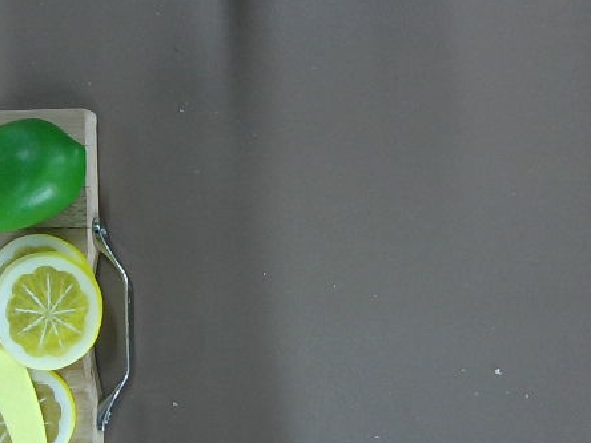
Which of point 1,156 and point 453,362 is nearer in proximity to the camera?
point 1,156

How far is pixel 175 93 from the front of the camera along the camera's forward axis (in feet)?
1.104

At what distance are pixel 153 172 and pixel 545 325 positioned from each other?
227mm

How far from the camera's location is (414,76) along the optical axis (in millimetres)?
333

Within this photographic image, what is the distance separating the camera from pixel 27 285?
12.31 inches

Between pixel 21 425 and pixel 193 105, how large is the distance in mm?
193

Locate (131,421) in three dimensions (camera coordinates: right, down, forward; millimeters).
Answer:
(-92, 112, 348)

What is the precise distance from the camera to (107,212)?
341mm

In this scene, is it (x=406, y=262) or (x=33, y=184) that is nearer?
(x=33, y=184)

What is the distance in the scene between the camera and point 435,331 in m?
0.341

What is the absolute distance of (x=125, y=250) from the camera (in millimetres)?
342

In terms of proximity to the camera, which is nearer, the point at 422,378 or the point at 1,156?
the point at 1,156

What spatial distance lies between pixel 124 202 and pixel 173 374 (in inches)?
3.92

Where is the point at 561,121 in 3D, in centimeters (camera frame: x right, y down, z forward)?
(14.1, -5.3, 33.2)

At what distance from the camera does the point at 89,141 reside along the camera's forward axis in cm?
33.0

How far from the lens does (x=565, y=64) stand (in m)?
0.330

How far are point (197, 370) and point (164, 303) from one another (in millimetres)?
41

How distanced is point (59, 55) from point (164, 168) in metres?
0.088

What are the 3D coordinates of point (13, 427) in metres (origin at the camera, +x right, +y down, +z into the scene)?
(-0.148, 0.109, 0.324)

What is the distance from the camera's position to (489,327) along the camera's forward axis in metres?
0.340

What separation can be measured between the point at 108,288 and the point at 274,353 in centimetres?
9.9
